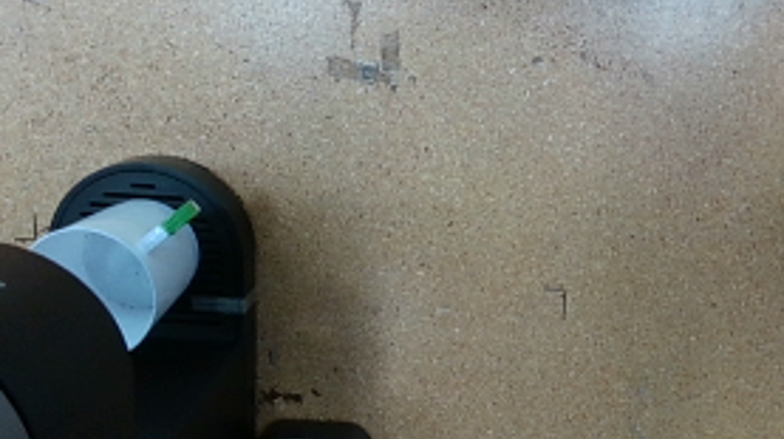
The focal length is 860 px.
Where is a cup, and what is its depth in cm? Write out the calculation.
Pixel: (134, 281)
Endpoints: (90, 215), (172, 302)
Size in the image = √((172 − 90)² + (302 − 215)²) = 120 px
Actual size ≈ 6.4 cm
Distance = focal length × actual size ÷ size in the image = 860 × 6.4 ÷ 120 = 45.9 cm
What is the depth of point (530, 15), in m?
0.520
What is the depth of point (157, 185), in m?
0.517
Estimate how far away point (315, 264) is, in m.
0.558
